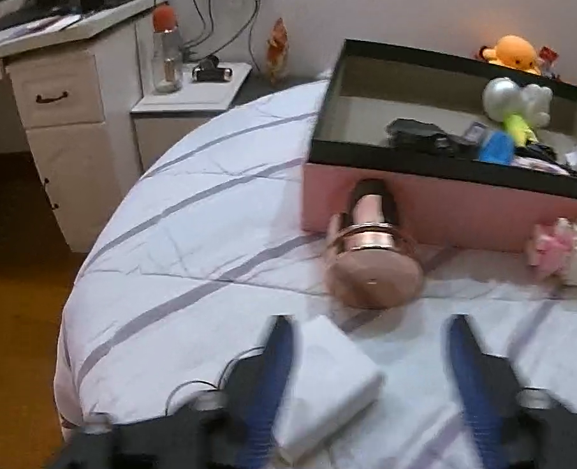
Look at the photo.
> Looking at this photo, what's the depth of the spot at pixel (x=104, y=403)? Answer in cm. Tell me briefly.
In this image, the depth of the spot at pixel (x=104, y=403) is roughly 14.5 cm.
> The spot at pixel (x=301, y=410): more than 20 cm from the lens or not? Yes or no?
No
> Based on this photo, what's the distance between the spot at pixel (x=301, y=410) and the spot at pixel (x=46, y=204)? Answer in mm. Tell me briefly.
Between the spot at pixel (x=301, y=410) and the spot at pixel (x=46, y=204), the distance is 1636 mm.
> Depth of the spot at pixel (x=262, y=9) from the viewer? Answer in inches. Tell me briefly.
From the viewpoint of this photo, the spot at pixel (x=262, y=9) is 45.6 in away.
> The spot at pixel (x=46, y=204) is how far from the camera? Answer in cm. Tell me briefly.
Looking through the camera, the spot at pixel (x=46, y=204) is about 140.0 cm away.
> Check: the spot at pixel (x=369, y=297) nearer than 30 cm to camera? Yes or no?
Yes
